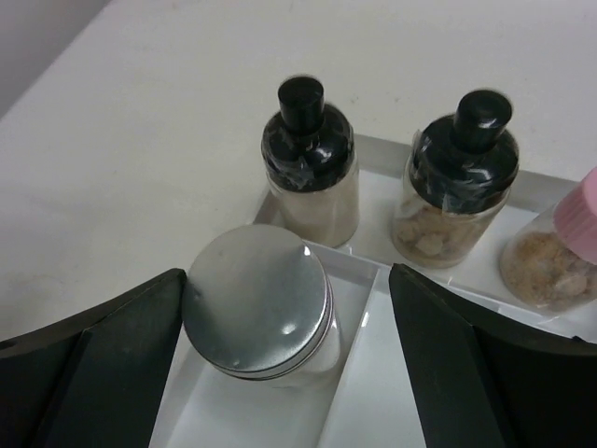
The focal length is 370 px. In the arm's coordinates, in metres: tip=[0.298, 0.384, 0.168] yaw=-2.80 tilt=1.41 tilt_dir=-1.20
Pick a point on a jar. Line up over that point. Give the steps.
Jar: pixel (259, 319)
Spot straight below the gripper: (287, 274)
Gap right in the picture ≈ -0.008 m
Gap up in the picture ≈ -0.020 m
Picture right, in the arm's axes = (cos(yaw), sin(yaw)) = (cos(-2.80), sin(-2.80)) = (-0.942, -0.335)
Picture up, in the arm's axes = (-sin(yaw), cos(yaw)) = (0.335, -0.942)
Move = gap right × picture right + gap up × picture up = -0.008 × (-0.942, -0.335) + (-0.020) × (0.335, -0.942) = (0.001, 0.022) m
Target = tip + move = (0.298, 0.384) + (0.001, 0.022) = (0.299, 0.406) m
Length of the move = √(0.001² + 0.022²) = 0.022 m
Lined up to begin with (within 0.02 m)? 0.022 ≥ 0.02, so no
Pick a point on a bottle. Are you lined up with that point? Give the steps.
Bottle: pixel (308, 144)
Spot straight below the gripper: (287, 274)
Gap right in the picture ≈ 0.008 m
Gap up in the picture ≈ 0.091 m
Picture right, in the arm's axes = (cos(yaw), sin(yaw)) = (cos(-2.80), sin(-2.80)) = (-0.942, -0.335)
Picture up, in the arm's axes = (-sin(yaw), cos(yaw)) = (0.335, -0.942)
Move = gap right × picture right + gap up × picture up = 0.008 × (-0.942, -0.335) + 0.091 × (0.335, -0.942) = (0.023, -0.088) m
Target = tip + move = (0.298, 0.384) + (0.023, -0.088) = (0.321, 0.296) m
Length of the move = √(0.023² + (-0.088)²) = 0.091 m
Lined up (within 0.02 m)? 0.091 ≥ 0.02, so no
